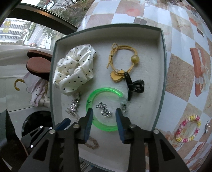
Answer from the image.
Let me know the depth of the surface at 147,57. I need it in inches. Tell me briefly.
Depth: 4.3 in.

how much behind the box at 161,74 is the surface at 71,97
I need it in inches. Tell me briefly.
The surface at 71,97 is 3.2 in farther back.

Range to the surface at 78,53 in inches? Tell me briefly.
Roughly 5.1 in from the viewpoint.

